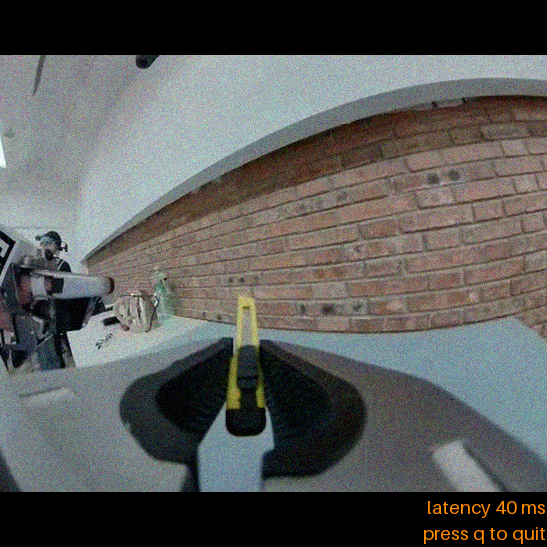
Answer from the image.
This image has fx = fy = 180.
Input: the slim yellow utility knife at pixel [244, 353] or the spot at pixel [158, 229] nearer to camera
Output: The slim yellow utility knife at pixel [244, 353] is the nearer one.
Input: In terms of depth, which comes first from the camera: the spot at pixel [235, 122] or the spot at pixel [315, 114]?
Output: The spot at pixel [315, 114] sits closer.
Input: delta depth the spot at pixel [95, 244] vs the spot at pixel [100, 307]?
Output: 279 millimetres behind.
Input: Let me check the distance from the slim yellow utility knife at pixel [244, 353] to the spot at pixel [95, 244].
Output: It's about 2289 millimetres.
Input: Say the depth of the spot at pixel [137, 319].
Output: Looks like 711 millimetres.
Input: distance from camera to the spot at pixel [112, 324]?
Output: The spot at pixel [112, 324] sits about 731 millimetres away.
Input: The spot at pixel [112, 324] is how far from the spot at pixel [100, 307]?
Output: Straight line: 693 millimetres.
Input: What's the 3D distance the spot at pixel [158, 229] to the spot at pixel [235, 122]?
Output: It comes to 805 millimetres.
